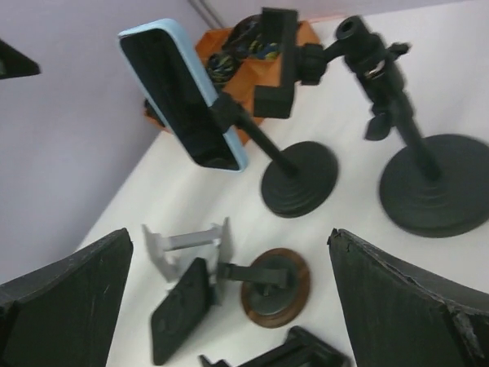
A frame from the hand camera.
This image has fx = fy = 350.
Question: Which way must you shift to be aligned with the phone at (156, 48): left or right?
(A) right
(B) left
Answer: (B) left

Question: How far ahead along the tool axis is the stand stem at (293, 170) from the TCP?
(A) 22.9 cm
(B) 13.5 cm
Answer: (A) 22.9 cm

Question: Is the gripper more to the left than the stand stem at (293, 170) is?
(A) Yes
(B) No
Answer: (A) Yes

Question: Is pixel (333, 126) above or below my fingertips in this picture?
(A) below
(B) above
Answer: (B) above

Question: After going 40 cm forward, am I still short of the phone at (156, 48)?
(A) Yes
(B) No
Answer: (B) No

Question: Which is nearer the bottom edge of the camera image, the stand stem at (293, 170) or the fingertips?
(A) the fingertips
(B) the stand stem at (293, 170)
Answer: (A) the fingertips

